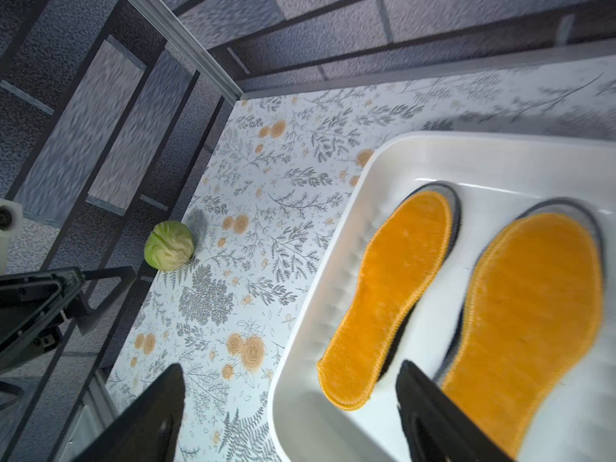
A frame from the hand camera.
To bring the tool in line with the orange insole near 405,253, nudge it right.
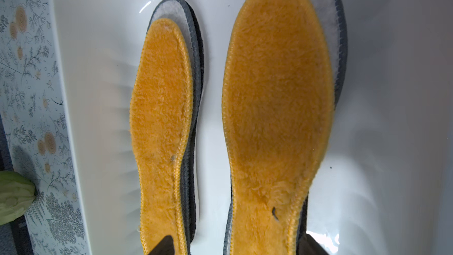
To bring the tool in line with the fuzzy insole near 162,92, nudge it left.
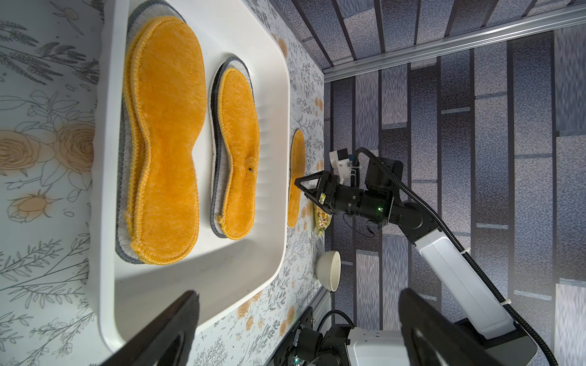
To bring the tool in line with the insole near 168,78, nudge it left.
